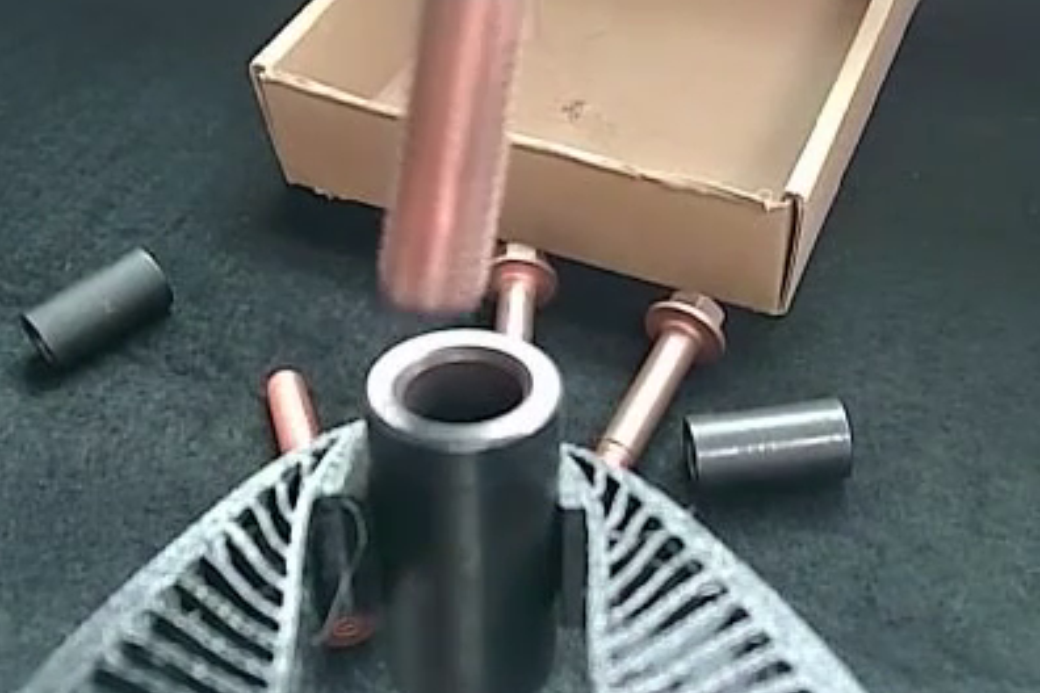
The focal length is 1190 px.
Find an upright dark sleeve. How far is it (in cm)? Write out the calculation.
Position in the image: (463, 528)
Edge pixels: (367, 515), (560, 530)
Span in the image = sqrt((560 - 367)^2 + (530 - 515)^2) = 194 px
Physical span ≈ 2.0 cm
Distance = focal length * physical span / span in the image = 1190 * 2.0 / 194 = 12.3 cm
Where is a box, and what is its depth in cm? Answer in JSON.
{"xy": [581, 203], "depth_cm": 30.8}
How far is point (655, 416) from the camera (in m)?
0.287
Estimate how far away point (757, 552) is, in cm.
26.6
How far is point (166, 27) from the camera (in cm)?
44.2
